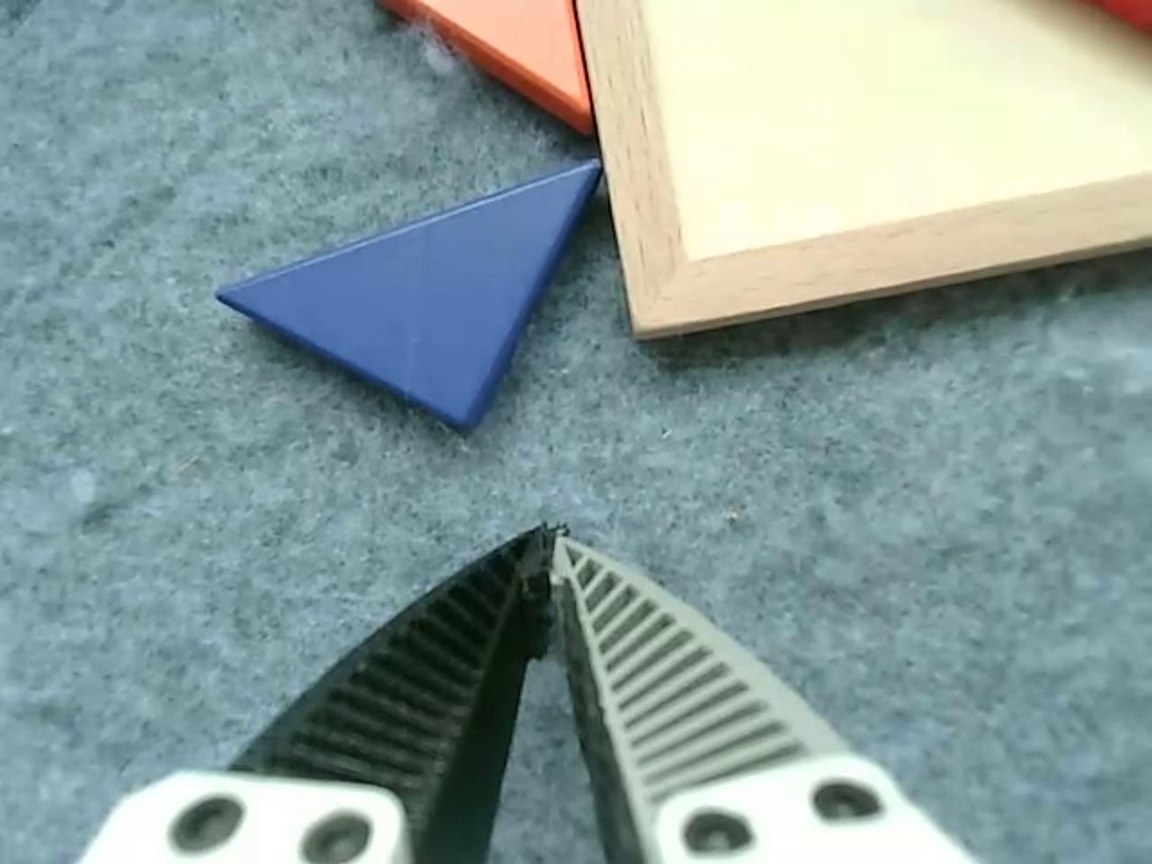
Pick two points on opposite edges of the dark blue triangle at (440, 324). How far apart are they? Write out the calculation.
Real size ≈ 3.3 cm
Edge pixels: (406, 225), (475, 424)
Size in the image = sqrt((475 - 406)^2 + (424 - 225)^2) = 211 px
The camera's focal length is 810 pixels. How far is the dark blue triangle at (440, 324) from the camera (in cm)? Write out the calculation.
Depth = focal length * real size / size in the image = 810 * 3.3 / 211 = 12.7 cm
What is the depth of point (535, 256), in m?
0.13
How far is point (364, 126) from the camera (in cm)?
14.1
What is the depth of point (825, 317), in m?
0.13
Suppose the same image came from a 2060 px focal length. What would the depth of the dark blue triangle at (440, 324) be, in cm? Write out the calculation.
Depth = focal length * real size / size in the image = 2060 * 3.3 / 211 = 32.2 cm
